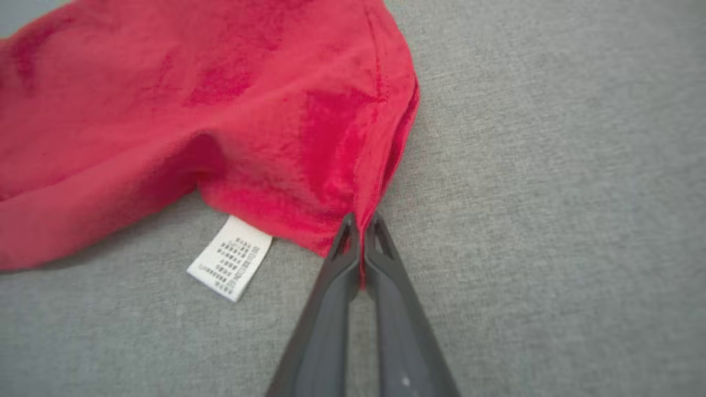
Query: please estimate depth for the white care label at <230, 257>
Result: about 11.2cm
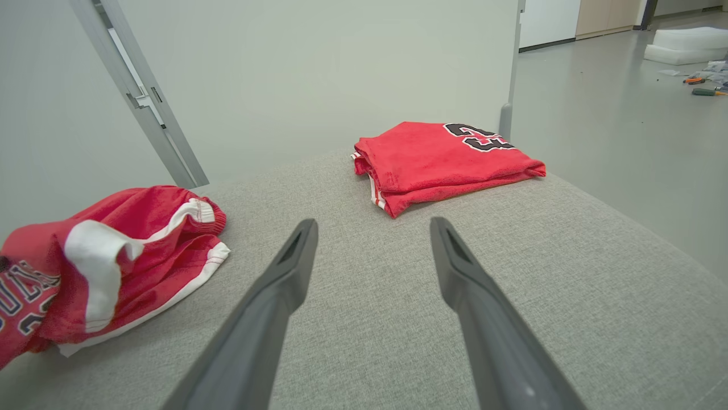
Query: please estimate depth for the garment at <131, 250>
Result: about 19.4cm
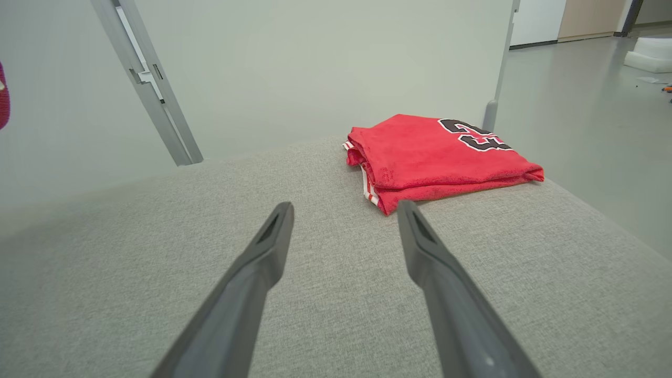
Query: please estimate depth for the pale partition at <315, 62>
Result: about 68.0cm
